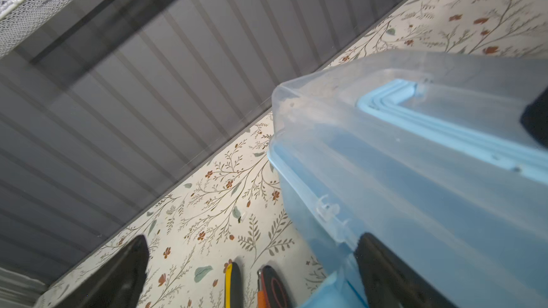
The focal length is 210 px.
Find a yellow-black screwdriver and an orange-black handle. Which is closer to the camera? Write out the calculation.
Yellow-black screwdriver: at (233, 289), depth ≈ 24.1 cm
Orange-black handle: at (272, 289), depth ≈ 21.5 cm
Comparison: 21.5 < 24.1
Answer: orange-black handle
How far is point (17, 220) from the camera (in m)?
0.460
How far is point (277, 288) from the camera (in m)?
0.216
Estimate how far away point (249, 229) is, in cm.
30.0
